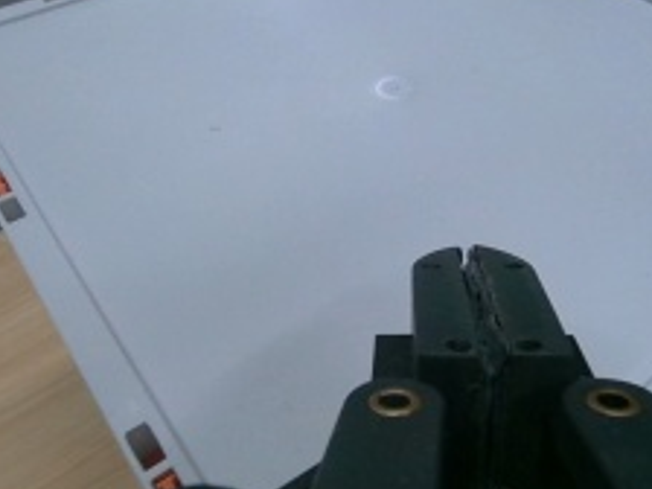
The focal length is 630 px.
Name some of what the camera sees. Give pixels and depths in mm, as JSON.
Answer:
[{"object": "white top board", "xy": [365, 135], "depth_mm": 190}]

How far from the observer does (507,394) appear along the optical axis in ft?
0.240

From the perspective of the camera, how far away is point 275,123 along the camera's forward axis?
19.7 centimetres

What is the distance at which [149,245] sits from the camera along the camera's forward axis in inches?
6.47

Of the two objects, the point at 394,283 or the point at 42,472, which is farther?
the point at 42,472

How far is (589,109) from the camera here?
0.631ft

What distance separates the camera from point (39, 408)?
33.1cm

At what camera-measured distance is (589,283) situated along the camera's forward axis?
0.147m

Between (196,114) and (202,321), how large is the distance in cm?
8.0

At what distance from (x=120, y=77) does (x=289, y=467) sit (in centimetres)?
14.9

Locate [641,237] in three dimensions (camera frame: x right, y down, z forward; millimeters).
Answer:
(82, -2, 155)

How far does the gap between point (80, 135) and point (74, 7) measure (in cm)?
8.1

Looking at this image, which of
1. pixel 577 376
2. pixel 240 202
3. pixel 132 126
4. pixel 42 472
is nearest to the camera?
pixel 577 376

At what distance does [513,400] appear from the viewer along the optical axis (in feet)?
0.240

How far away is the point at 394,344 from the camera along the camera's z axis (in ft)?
0.289

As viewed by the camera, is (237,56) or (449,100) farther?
(237,56)

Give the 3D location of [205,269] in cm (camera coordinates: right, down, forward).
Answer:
(-2.9, 0.6, 15.8)

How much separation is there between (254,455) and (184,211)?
7.3 cm
